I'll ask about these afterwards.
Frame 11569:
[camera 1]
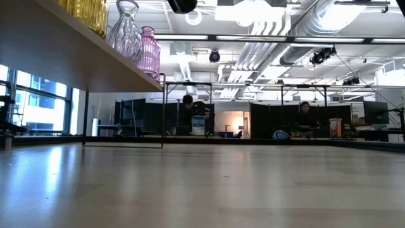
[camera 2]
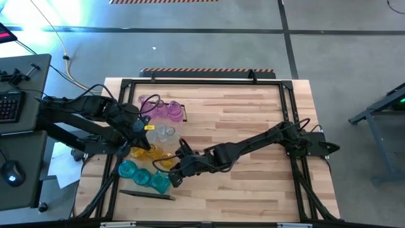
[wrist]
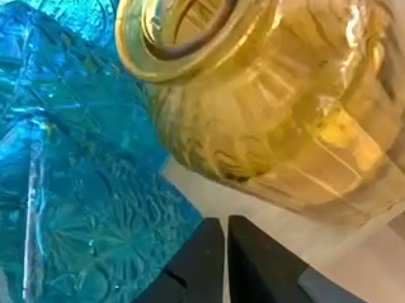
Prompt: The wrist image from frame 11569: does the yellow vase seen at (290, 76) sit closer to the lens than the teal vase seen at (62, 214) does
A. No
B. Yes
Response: B. Yes

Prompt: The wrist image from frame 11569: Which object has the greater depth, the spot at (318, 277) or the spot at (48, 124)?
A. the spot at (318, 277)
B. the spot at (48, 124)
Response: B. the spot at (48, 124)

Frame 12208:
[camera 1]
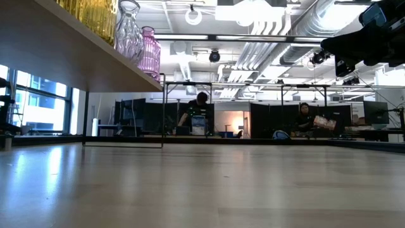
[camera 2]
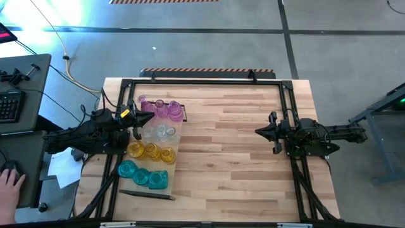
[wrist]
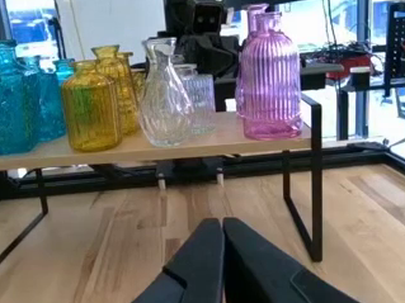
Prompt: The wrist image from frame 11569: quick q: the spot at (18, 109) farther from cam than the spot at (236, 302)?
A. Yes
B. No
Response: A. Yes

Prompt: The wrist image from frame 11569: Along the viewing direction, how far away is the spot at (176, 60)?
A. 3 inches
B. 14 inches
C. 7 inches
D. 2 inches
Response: A. 3 inches

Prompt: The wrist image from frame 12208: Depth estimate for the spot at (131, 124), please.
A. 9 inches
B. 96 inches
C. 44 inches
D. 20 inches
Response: D. 20 inches

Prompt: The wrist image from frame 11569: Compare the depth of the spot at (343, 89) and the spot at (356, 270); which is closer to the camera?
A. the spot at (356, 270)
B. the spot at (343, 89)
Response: B. the spot at (343, 89)

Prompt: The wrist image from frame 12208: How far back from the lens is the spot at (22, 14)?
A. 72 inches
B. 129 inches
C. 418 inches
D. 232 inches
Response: B. 129 inches

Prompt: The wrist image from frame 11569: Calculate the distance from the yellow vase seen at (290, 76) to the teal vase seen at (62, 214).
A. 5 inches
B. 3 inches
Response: B. 3 inches

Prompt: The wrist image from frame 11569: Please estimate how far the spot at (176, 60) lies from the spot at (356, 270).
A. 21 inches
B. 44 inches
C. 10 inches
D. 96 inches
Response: C. 10 inches

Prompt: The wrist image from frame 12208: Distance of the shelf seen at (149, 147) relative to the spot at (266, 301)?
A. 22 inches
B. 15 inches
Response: B. 15 inches

